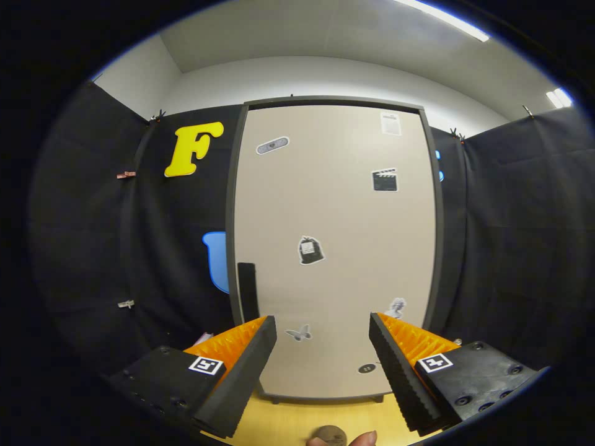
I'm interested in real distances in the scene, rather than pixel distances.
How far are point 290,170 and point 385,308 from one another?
1.107 feet

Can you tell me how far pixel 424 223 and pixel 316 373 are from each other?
0.437 meters

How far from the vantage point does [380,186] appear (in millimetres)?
328

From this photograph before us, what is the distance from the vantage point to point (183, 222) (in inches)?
32.71

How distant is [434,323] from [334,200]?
3.972 feet

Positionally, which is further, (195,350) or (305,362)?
(305,362)

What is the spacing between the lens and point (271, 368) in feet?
1.143

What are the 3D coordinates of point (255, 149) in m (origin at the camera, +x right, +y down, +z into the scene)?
(-0.085, -0.161, 0.363)

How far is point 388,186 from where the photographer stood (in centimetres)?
32.6

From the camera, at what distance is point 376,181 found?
0.329m

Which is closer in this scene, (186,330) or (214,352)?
(214,352)

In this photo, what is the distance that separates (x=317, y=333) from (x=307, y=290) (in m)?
0.107

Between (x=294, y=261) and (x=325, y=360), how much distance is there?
264mm

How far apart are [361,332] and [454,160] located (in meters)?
1.225

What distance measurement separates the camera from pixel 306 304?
336 mm

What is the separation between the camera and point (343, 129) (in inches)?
13.48

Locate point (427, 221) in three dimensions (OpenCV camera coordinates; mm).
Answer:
(234, -6, 314)

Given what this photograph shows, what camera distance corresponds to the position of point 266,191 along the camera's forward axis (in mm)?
353

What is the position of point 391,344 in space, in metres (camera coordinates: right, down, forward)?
(0.052, 0.081, 0.088)

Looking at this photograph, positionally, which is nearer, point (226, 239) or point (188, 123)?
point (226, 239)

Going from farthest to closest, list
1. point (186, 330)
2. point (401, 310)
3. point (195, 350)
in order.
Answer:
point (186, 330) → point (401, 310) → point (195, 350)

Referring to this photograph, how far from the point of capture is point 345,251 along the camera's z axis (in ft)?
1.085

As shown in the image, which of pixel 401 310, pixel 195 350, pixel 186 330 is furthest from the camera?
pixel 186 330
